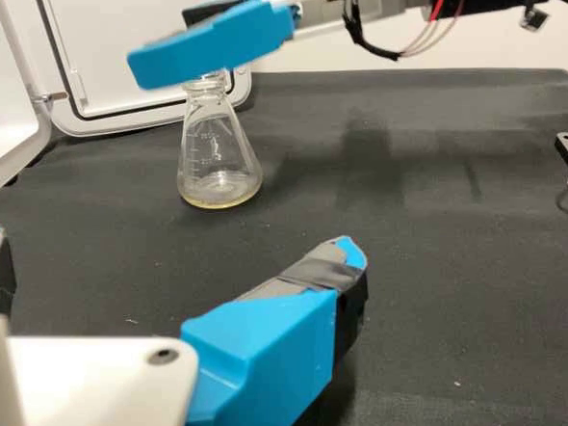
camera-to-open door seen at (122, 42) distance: 511 millimeters.
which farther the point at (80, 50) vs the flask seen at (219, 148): The point at (80, 50).
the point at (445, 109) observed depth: 556 millimeters.
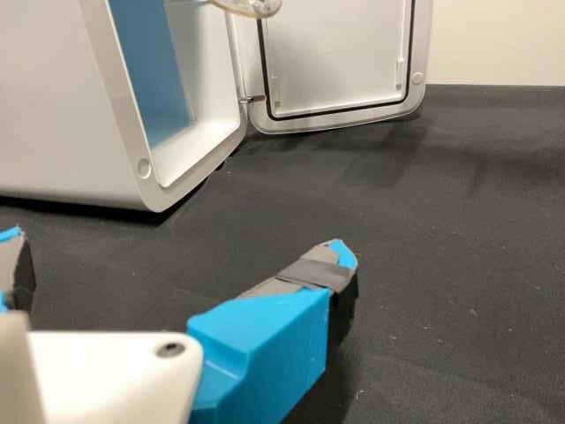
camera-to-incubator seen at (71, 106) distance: 327 millimeters.
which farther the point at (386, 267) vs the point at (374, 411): The point at (386, 267).
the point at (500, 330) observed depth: 238 millimeters.
